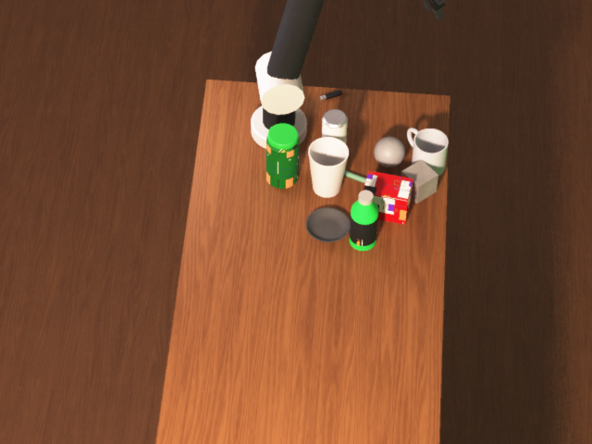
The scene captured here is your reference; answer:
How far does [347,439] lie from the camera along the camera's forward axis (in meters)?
3.833

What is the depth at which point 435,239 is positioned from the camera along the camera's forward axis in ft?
13.647

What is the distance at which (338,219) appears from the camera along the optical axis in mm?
4180

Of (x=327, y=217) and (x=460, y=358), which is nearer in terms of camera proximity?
(x=327, y=217)

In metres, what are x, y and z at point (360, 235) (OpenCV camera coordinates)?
(0.133, 0.028, 4.098)

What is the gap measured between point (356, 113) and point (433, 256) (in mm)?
431

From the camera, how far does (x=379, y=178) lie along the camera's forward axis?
13.656 feet

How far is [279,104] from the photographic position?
4206 mm

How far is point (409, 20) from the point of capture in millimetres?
5606

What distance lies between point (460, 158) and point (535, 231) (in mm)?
307

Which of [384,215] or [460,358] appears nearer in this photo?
[384,215]

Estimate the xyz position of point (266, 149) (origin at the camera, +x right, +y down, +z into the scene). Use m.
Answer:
(-0.061, -0.153, 4.174)

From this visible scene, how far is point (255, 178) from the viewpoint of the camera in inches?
167.56

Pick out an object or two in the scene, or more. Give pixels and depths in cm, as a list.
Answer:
- bowl (327, 225): 417.2 cm
- ball (388, 152): 423.6 cm

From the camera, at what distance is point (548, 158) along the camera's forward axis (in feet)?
17.331

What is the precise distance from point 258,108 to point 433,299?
0.613m

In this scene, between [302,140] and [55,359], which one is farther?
[55,359]

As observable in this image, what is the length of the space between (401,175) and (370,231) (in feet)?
0.605
